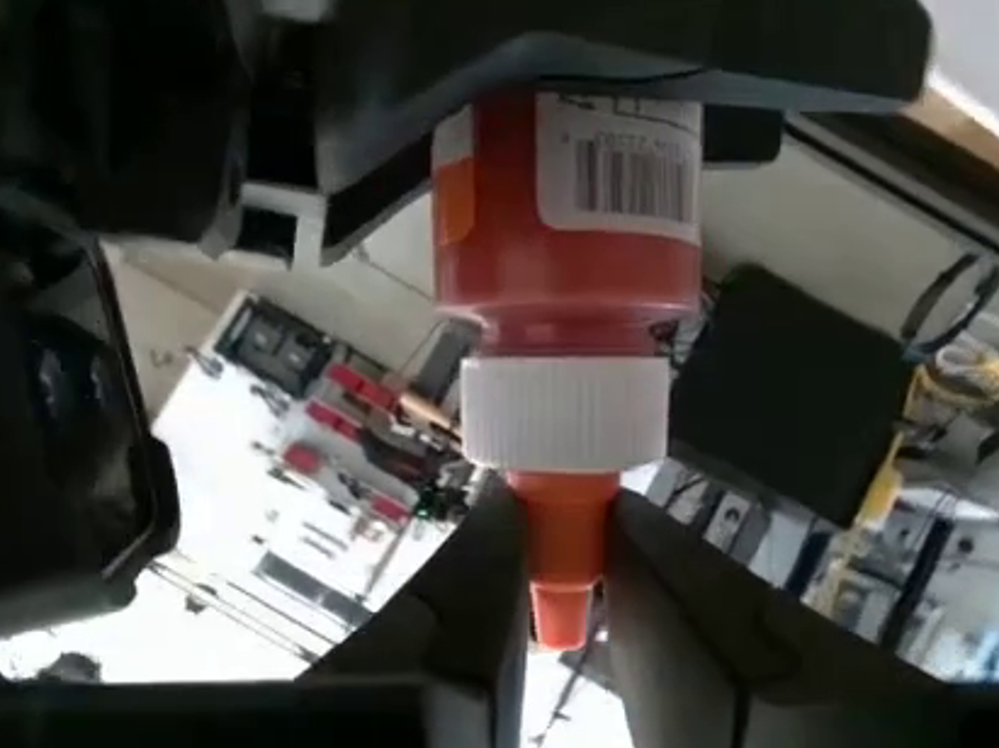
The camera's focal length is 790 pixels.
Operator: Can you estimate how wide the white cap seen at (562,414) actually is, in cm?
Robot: Just about 1.3 cm.
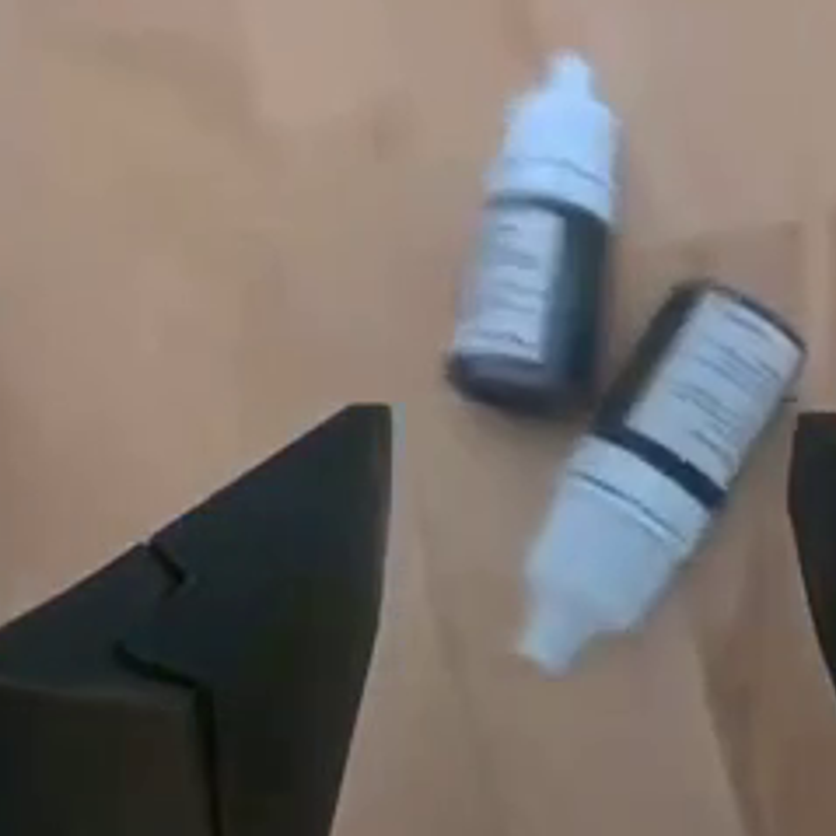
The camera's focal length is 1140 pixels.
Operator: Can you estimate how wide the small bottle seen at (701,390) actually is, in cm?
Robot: Just about 1.8 cm.
